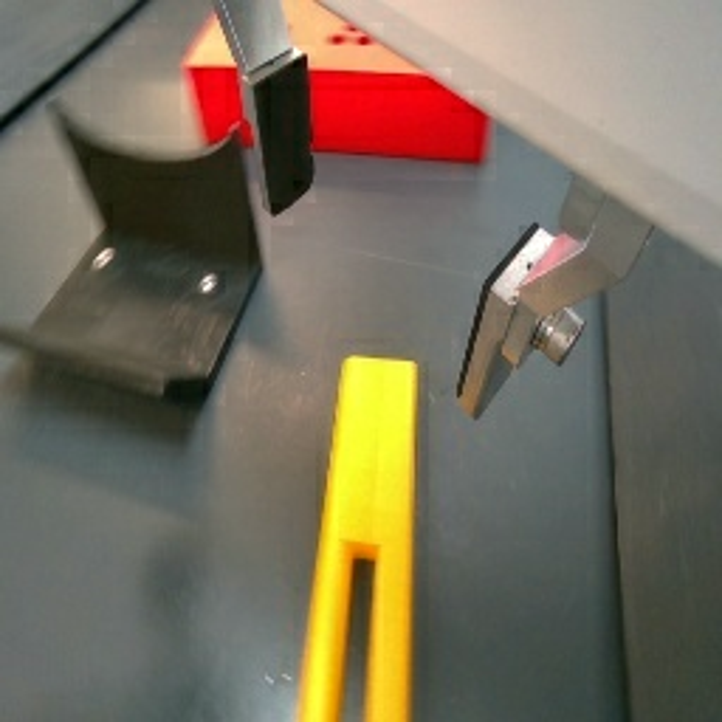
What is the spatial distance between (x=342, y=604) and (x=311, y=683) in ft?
0.08

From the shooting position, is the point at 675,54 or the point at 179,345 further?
the point at 179,345

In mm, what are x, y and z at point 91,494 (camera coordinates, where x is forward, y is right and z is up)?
(215, -129, -50)

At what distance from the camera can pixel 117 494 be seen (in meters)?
0.21

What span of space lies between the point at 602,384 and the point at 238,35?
21.5cm

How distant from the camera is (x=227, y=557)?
19.8 cm

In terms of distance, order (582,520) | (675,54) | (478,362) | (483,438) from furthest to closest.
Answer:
(483,438)
(582,520)
(478,362)
(675,54)

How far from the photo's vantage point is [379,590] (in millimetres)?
174

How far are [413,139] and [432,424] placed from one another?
0.609ft

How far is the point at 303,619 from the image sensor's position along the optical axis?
0.18 meters

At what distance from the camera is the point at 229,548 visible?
0.654 ft

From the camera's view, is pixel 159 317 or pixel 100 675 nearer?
pixel 100 675

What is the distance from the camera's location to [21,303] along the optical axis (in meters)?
0.28

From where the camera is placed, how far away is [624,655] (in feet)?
0.55

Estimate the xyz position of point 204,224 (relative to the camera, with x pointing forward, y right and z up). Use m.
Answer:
(0.272, -0.092, 0.064)

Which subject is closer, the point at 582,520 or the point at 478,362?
the point at 478,362

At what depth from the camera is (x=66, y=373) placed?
0.829 ft

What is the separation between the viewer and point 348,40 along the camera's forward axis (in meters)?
0.34

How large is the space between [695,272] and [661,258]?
2.2 cm

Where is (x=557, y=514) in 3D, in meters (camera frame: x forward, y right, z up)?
(0.201, 0.094, -0.053)

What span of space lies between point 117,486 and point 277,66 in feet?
0.56

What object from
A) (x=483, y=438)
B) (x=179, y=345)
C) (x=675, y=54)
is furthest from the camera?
(x=179, y=345)

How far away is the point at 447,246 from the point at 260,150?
0.18m
